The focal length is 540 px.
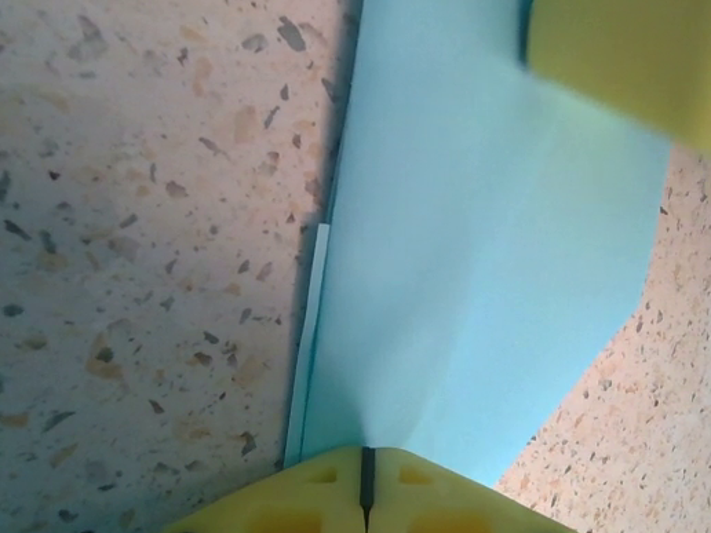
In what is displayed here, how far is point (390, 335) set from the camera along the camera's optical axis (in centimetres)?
9.2

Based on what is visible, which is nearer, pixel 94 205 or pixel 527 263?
pixel 94 205

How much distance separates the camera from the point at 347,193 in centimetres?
8.5

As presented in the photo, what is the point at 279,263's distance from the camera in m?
0.081

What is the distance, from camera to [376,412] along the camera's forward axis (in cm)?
9.3

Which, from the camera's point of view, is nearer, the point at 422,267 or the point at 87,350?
the point at 87,350

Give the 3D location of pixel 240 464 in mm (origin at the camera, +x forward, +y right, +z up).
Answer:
(82, -18, -31)

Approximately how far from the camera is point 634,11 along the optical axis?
0.265 ft

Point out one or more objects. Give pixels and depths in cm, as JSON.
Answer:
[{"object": "paper", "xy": [471, 254], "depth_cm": 10.0}]

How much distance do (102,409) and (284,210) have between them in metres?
0.037

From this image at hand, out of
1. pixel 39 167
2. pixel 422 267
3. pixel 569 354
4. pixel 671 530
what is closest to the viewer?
pixel 39 167

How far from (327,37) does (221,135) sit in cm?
2.3

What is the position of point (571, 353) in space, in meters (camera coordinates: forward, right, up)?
(0.124, 0.050, -0.020)

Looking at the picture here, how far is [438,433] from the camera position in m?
0.103

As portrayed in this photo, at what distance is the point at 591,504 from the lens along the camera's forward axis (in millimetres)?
138

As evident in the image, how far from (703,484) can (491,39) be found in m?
0.165

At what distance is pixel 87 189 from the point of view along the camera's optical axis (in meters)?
0.066

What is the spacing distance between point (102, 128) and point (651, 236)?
0.421 feet
